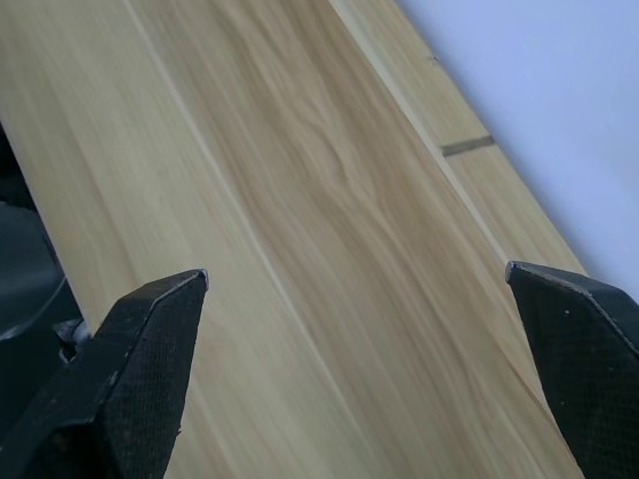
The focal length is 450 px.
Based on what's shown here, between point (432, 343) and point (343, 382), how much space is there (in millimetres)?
69

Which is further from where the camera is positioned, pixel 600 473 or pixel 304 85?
pixel 304 85

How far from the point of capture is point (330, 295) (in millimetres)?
311

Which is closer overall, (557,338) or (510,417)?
(557,338)

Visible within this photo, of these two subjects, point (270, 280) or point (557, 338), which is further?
point (270, 280)

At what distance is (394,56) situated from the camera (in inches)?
15.39

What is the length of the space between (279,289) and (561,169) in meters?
0.283

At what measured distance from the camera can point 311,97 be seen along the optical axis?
0.362 meters

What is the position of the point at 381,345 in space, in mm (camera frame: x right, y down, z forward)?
(42, 72, 304)

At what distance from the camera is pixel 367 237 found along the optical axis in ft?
1.084

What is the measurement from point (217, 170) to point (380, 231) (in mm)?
128

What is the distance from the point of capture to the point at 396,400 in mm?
293

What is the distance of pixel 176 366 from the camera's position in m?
0.084

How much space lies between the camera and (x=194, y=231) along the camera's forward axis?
307 millimetres

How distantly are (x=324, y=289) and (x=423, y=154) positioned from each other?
0.142m

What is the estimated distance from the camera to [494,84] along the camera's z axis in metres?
0.423

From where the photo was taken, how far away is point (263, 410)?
0.273 meters

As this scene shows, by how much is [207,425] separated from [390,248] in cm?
17.0

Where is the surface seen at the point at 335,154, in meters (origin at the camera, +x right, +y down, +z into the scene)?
(0.012, -0.066, 0.350)

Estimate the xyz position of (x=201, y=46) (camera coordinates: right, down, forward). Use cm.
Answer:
(-9.6, -15.6, 35.8)

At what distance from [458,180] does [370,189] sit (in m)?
0.076
